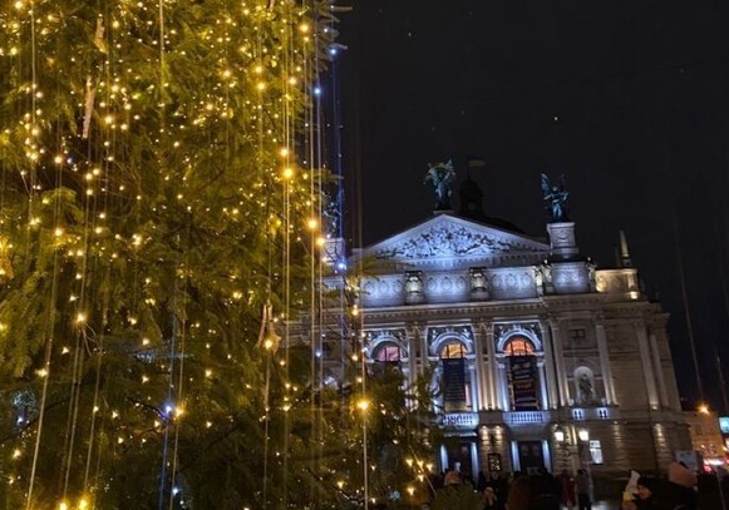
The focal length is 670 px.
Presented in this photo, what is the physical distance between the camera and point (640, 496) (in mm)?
4889

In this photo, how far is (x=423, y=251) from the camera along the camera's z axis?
39.5 m

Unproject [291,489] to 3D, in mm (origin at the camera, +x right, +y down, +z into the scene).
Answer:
(-312, 1007, 2892)

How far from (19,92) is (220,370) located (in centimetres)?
174

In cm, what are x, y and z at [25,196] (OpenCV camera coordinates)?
(-176, -31, 349)

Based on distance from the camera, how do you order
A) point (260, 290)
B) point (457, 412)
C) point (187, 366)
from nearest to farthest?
point (187, 366)
point (260, 290)
point (457, 412)

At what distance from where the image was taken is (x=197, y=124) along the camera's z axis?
13.5 ft

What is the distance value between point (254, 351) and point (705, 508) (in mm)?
3275

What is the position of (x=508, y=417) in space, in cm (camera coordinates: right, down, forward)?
(772, 873, 3620)

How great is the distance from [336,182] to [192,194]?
1337 millimetres

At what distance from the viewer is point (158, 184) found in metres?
3.94

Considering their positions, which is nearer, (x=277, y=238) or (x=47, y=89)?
(x=47, y=89)

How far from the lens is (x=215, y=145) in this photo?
4.00 metres

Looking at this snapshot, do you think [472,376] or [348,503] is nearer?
[348,503]

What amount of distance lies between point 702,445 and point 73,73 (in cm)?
6031

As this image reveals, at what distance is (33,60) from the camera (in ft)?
11.2

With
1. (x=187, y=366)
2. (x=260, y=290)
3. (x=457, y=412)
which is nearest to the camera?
(x=187, y=366)

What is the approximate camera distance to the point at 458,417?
118ft

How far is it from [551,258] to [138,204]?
36.9 m

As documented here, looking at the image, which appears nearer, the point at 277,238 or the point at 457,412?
the point at 277,238

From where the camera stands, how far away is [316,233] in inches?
181

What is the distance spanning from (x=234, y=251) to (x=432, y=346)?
3532 cm

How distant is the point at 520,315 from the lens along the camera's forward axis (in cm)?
3791
